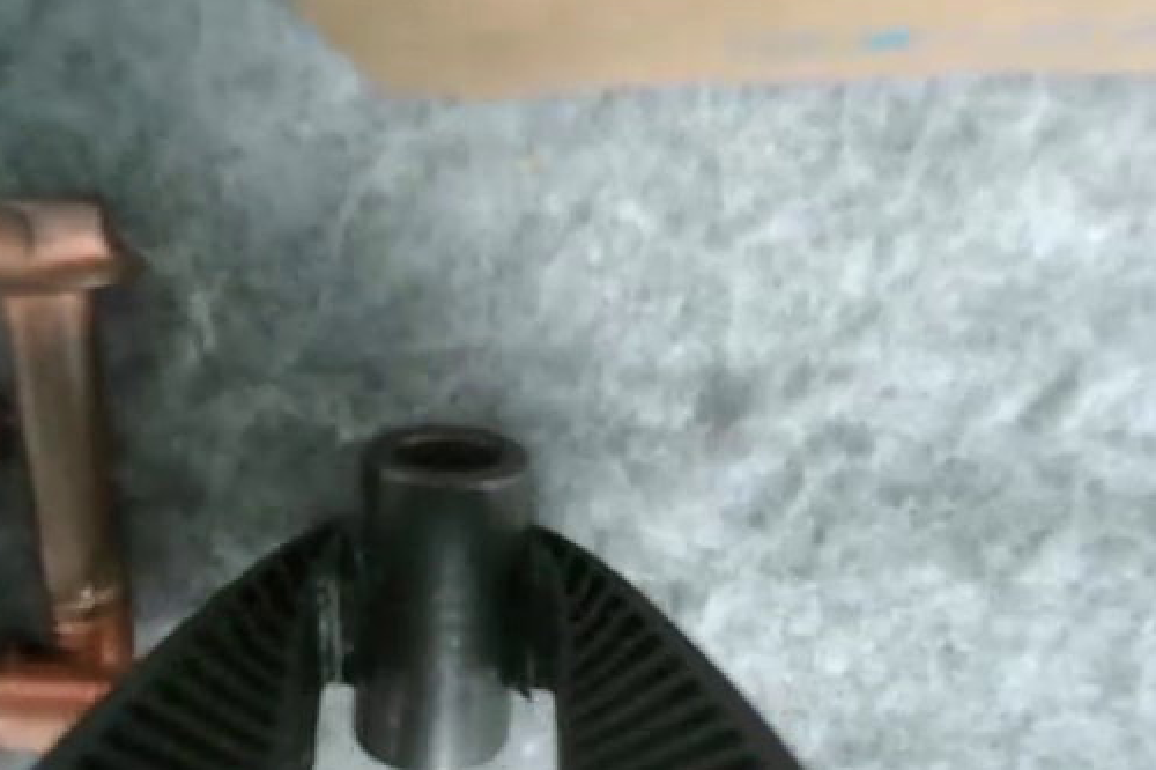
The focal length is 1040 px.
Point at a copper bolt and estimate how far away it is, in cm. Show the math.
Position in the image: (45, 253)
Edge pixels: (41, 201), (46, 587)
Size in pixels = √((46 - 41)² + (587 - 201)²) = 386 px
Actual size ≈ 4.4 cm
Distance = focal length · actual size / size in pixels = 1040 · 4.4 / 386 = 11.9 cm
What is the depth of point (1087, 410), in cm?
12.0
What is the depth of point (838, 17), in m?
0.080
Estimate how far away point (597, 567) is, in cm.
10.9
